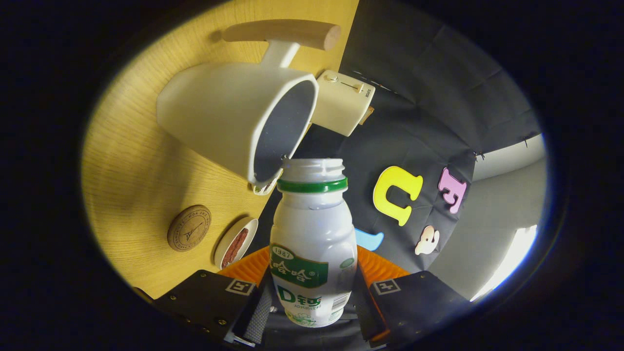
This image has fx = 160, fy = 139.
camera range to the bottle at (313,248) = 7.6 cm
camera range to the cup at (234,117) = 4.9 cm
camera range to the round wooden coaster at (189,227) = 14.9 cm
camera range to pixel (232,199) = 28.3 cm
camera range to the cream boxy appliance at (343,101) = 34.6 cm
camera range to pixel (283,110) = 10.3 cm
